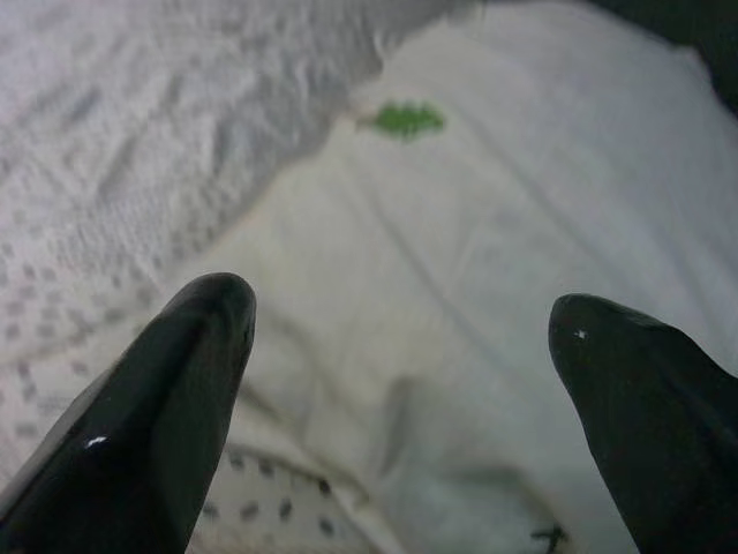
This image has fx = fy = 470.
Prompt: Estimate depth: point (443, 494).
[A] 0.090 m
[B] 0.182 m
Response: B

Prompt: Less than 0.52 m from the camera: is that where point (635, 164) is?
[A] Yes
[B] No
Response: A

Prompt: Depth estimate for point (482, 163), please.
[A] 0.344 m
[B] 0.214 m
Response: B

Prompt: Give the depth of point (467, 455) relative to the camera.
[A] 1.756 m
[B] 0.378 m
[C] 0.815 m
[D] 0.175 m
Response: D

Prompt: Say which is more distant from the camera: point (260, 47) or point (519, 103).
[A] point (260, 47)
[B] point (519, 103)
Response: A

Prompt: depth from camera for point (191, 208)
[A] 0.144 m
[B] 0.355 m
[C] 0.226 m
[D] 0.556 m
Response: B

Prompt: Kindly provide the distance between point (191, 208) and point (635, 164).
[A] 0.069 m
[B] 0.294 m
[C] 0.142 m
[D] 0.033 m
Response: B

